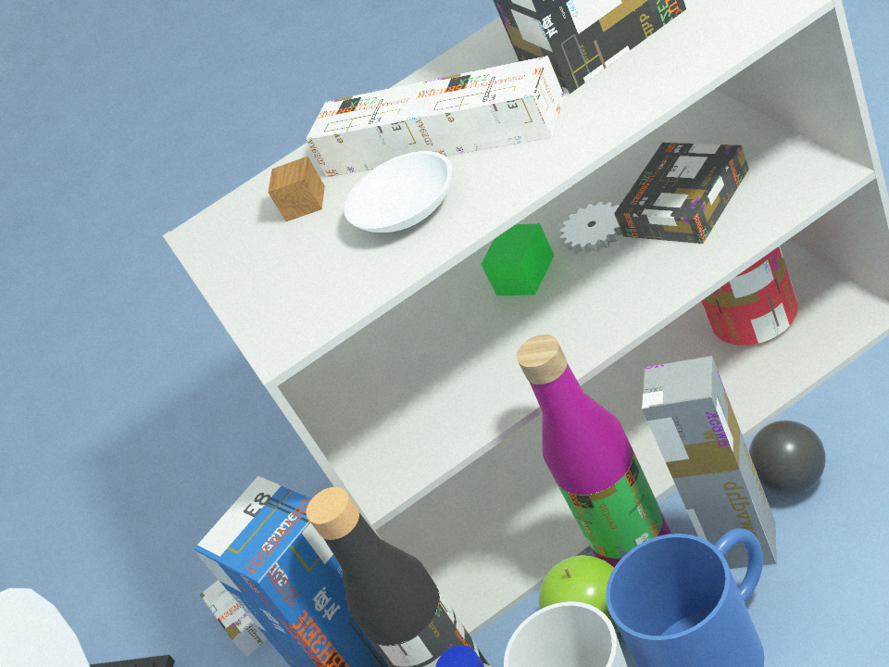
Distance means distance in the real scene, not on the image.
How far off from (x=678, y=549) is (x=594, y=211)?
30.2cm

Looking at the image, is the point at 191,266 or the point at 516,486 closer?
the point at 191,266

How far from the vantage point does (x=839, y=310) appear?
1.120 metres

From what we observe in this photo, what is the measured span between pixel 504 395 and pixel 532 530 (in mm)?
155

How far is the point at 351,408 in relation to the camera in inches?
40.85

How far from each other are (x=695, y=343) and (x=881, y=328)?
0.513 feet

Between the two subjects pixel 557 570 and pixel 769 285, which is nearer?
pixel 557 570

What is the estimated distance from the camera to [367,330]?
1102 millimetres

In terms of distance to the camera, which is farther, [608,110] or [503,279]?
[503,279]

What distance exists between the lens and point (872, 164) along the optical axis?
0.991 meters

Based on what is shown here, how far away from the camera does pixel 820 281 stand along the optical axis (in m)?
1.154

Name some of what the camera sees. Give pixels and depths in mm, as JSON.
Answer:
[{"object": "ball", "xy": [787, 458], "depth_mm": 973}, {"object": "bowl", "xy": [399, 192], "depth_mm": 937}]

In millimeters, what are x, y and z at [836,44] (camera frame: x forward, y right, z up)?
(933, 275, 203)

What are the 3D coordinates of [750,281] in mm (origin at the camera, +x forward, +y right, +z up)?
(1078, 248, 42)

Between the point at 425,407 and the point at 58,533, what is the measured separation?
51.8cm

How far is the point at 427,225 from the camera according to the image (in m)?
0.900

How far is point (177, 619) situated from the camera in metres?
1.177

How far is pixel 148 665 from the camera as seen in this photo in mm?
1126
